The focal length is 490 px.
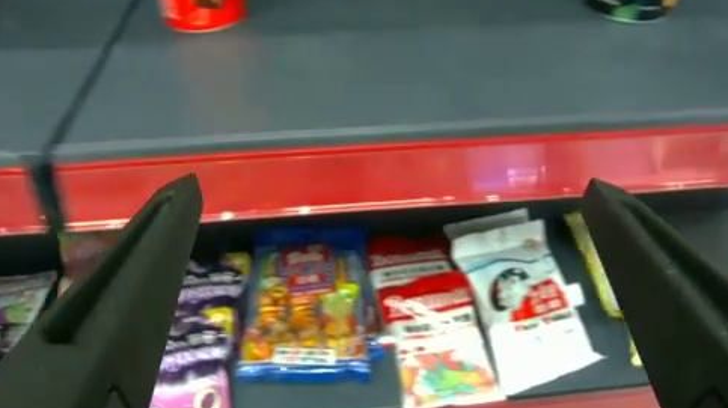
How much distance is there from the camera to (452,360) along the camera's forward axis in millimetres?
612

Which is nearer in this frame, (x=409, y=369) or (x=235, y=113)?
(x=235, y=113)

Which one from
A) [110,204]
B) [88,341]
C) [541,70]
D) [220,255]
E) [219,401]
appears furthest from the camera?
[220,255]

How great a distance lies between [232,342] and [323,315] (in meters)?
0.121

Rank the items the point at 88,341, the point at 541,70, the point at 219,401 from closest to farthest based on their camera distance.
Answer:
the point at 88,341
the point at 541,70
the point at 219,401

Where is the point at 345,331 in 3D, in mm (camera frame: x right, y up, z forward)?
(-24, -163, 623)

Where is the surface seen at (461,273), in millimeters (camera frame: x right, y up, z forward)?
(133, -96, 676)

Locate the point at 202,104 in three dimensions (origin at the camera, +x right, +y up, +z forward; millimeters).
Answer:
(-103, 63, 315)

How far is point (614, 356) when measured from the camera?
64.3 centimetres

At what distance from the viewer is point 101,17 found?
0.423 m

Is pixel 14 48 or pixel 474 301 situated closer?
pixel 14 48

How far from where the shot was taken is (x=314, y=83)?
33.6cm

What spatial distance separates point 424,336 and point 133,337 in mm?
565

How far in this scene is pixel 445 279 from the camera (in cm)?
66.9

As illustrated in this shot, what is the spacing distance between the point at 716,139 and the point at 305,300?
482 millimetres

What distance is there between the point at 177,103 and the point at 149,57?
7.5 centimetres

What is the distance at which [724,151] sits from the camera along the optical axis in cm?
31.1

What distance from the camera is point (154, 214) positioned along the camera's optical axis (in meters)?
0.108

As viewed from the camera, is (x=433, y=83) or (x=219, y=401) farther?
(x=219, y=401)

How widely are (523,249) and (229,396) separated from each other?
1.423 feet

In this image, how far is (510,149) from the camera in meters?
0.296

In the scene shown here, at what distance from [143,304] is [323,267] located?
59.9 cm

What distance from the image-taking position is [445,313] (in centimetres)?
63.2
